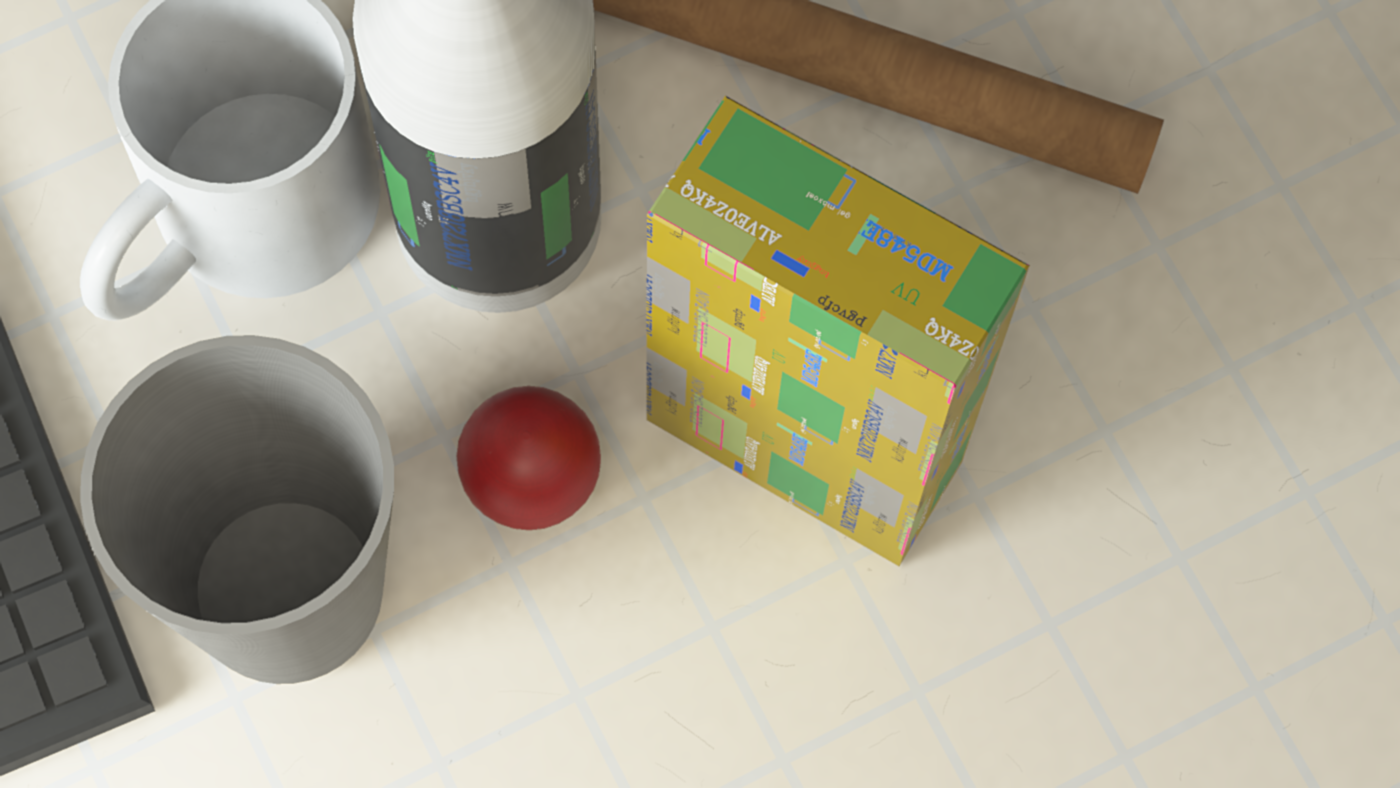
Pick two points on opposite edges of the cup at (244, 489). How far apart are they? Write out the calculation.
True span: about 9.5 cm
Edge pixels: (113, 399), (383, 586)
Apparent span = sqrt((383 - 113)^2 + (586 - 399)^2) = 328 px
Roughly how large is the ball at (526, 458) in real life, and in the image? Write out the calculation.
True span: about 4.3 cm
Edge pixels: (477, 508), (578, 407)
Apparent span = sqrt((578 - 477)^2 + (508 - 407)^2) = 143 px
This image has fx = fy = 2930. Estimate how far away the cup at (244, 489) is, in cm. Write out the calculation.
Distance = focal length * true span / apparent span = 2930 * 9.5 / 328 = 84.9 cm
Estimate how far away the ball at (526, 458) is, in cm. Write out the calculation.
Distance = focal length * true span / apparent span = 2930 * 4.3 / 143 = 88.1 cm
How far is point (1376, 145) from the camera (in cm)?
95.1
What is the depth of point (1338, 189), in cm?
94.6
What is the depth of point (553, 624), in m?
0.896
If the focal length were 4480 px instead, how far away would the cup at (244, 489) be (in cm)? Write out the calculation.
Distance = focal length * true span / apparent span = 4480 * 9.5 / 328 = 129.8 cm
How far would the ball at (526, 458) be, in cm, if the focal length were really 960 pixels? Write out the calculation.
Distance = focal length * true span / apparent span = 960 * 4.3 / 143 = 28.9 cm
